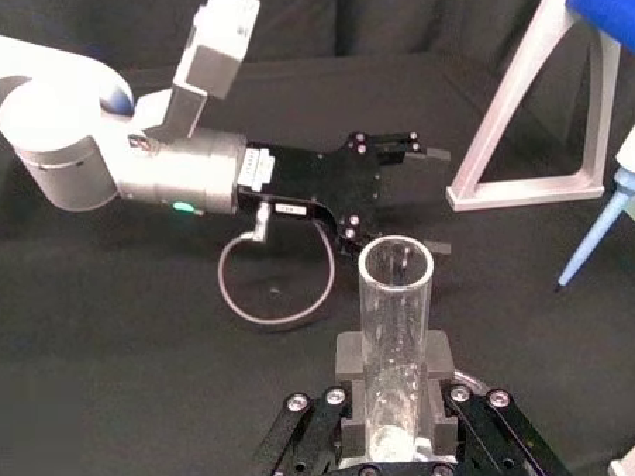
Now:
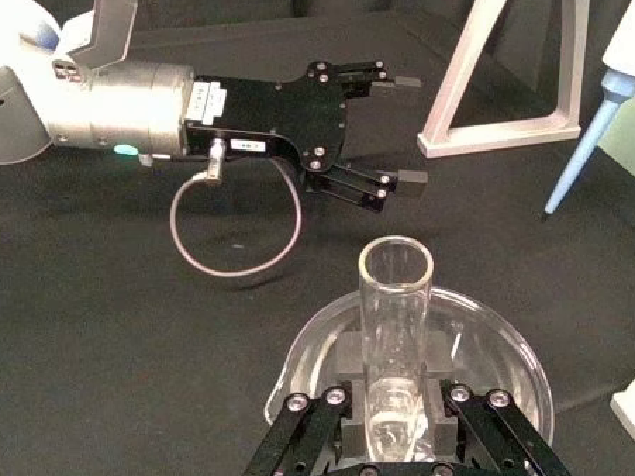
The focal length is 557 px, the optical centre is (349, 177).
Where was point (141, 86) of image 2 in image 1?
[201, 154]
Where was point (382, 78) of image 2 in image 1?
[415, 149]
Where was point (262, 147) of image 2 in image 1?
[303, 211]
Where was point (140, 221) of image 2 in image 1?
[188, 261]
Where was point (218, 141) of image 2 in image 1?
[265, 205]
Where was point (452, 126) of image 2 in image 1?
[481, 181]
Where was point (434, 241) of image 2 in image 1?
[451, 298]
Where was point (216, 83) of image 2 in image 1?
[265, 150]
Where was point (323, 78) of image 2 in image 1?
[361, 148]
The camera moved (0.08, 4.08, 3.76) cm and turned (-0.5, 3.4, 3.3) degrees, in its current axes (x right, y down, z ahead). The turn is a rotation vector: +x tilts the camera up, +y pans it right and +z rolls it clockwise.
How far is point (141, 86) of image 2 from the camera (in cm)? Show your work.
In image 1: (201, 154)
Lens distortion: small
Without the rotation = (201, 154) rotated by (0.5, -3.4, -3.3) degrees = (164, 158)
Shift in y = 158 − 86 = 72 px
Pixels from centre = 158 − 177 = -19 px
Depth = (focal length × move down − pixels from centre × move ahead) ÷ shift = (557 × 4.08 − (-19) × 3.76) ÷ 72 = (2272.56 − (-71.44)) ÷ 72 = 2344 ÷ 72 = 32.6 cm
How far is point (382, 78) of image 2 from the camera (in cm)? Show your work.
In image 1: (415, 149)
Lens distortion: small
Without the rotation = (415, 149) rotated by (0.5, -3.4, -3.3) degrees = (380, 141)
Shift in y = 141 − 78 = 63 px
Pixels from centre = 141 − 177 = -36 px
Depth = (focal length × move down − pixels from centre × move ahead) ÷ shift = (557 × 4.08 − (-36) × 3.76) ÷ 63 = (2272.56 − (-135.36)) ÷ 63 = 2407.92 ÷ 63 = 38.2 cm
